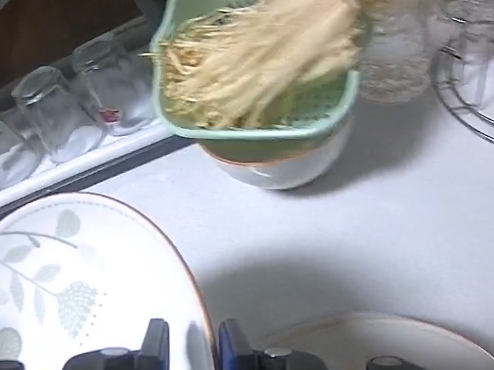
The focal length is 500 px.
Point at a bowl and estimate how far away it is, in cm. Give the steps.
Location: (276, 165)
Edges: (222, 169), (344, 147)
Size in pixels = sqrt((344 - 222)**2 + (169 - 147)**2) = 124 px
Physical size ~ 8.3 cm
Distance from the camera = focal length * physical size / size in pixels = 500 * 8.3 / 124 = 33.5 cm
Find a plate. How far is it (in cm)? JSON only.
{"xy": [73, 275], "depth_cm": 20.1}
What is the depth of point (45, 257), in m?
0.205
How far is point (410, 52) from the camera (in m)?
0.352
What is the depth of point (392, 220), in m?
0.320
